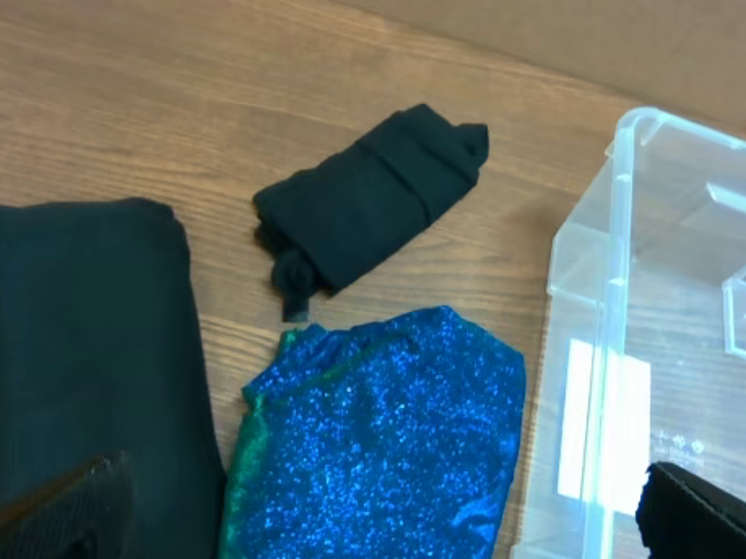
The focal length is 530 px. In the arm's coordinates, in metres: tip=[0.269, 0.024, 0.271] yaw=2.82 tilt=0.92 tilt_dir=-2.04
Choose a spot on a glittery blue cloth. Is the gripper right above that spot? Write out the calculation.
Glittery blue cloth: pixel (371, 476)
Spot straight below the gripper: (304, 523)
Error right in the image ~ 0.035 m
Error up in the image ~ 0.024 m
Image right, in the arm's axes = (cos(yaw), sin(yaw)) = (cos(2.82), sin(2.82)) = (-0.949, 0.316)
Image up, in the arm's axes = (-sin(yaw), cos(yaw)) = (-0.316, -0.949)
Move = error right * image right + error up * image up = 0.035 * (-0.949, 0.316) + 0.024 * (-0.316, -0.949) = (-0.041, -0.012) m
Goal = tip + move = (0.269, 0.024) + (-0.041, -0.012) = (0.228, 0.012) m
Distance to move = sqrt((-0.041)**2 + (-0.012)**2) = 0.043 m
Lined up (within 0.02 m)? 0.043 >= 0.02, so no
